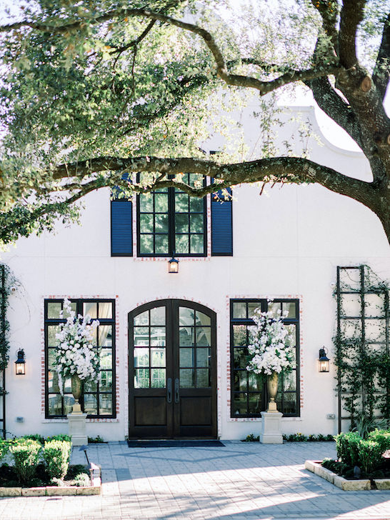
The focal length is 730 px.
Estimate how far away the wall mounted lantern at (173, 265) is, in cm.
1265.6
